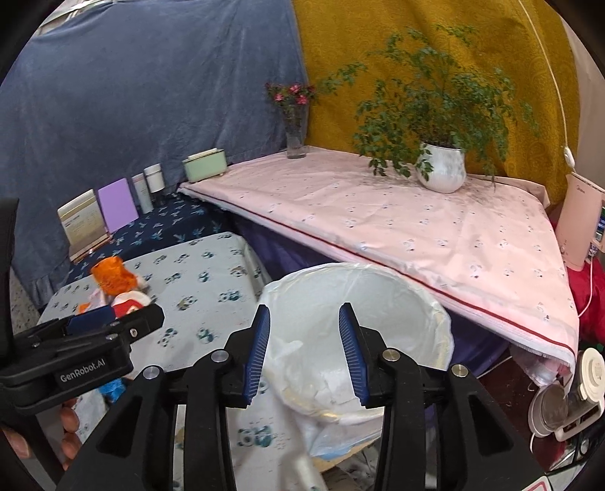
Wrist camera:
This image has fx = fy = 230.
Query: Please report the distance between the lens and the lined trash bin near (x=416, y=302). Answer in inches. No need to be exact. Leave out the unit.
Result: 12
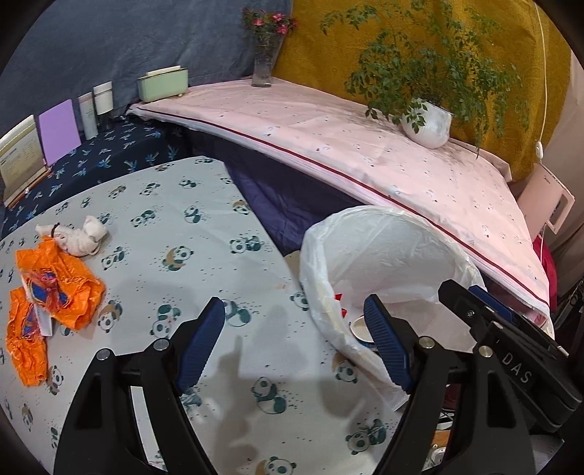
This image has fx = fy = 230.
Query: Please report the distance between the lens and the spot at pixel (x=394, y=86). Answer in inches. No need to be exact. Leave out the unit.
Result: 18
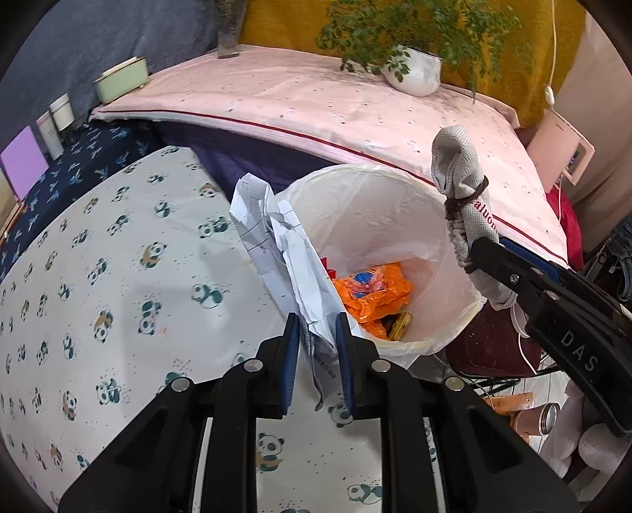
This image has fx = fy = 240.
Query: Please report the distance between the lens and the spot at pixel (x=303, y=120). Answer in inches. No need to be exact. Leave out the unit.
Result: 13
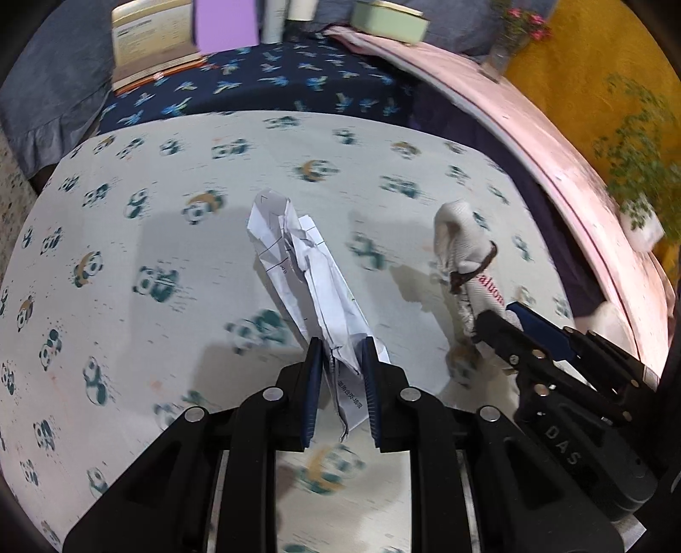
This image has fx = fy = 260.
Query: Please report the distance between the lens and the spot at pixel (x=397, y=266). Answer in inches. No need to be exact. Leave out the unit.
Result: 7
